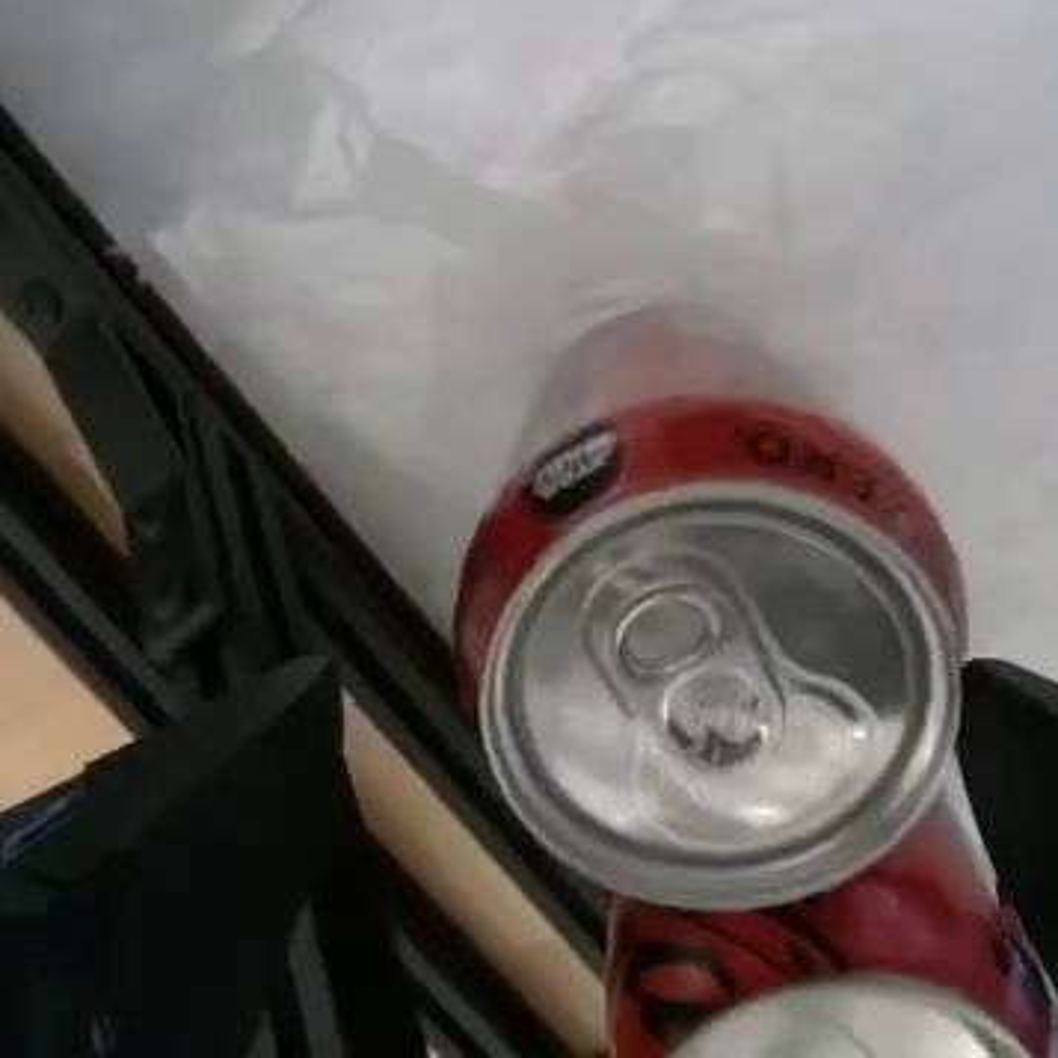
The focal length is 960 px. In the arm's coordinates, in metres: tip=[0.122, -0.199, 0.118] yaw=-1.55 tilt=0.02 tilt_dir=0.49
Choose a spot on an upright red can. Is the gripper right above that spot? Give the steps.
Upright red can: at (712, 689)
Spot straight below the gripper: (612, 658)
Gap right in the image ≈ 0.012 m
Gap up in the image ≈ -0.004 m
Image right, in the arm's axes = (cos(yaw), sin(yaw)) = (cos(-1.55), sin(-1.55)) = (0.021, -1.000)
Image up, in the arm's axes = (-sin(yaw), cos(yaw)) = (1.000, 0.021)
Move = gap right * image right + gap up * image up = 0.012 * (0.021, -1.000) + (-0.004) * (1.000, 0.021) = (-0.004, -0.012) m
Goal = tip + move = (0.122, -0.199) + (-0.004, -0.012) = (0.118, -0.211) m
Length of the move = sqrt((-0.004)^2 + (-0.012)^2) = 0.013 m
Lined up (within 0.02 m)? 0.013 < 0.02, so yes
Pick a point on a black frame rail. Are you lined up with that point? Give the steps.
Black frame rail: at (140, 496)
Spot straight below the gripper: (612, 658)
Gap right in the image ≈ -0.092 m
Gap up in the image ≈ -0.003 m
Image right, in the arm's axes = (cos(yaw), sin(yaw)) = (cos(-1.55), sin(-1.55)) = (0.021, -1.000)
Image up, in the arm's axes = (-sin(yaw), cos(yaw)) = (1.000, 0.021)
Move = gap right * image right + gap up * image up = -0.092 * (0.021, -1.000) + (-0.003) * (1.000, 0.021) = (-0.005, 0.092) m
Goal = tip + move = (0.122, -0.199) + (-0.005, 0.092) = (0.117, -0.107) m
Length of the move = sqrt((-0.005)^2 + 0.092^2) = 0.092 m
Lined up (within 0.02 m)? 0.092 >= 0.02, so no
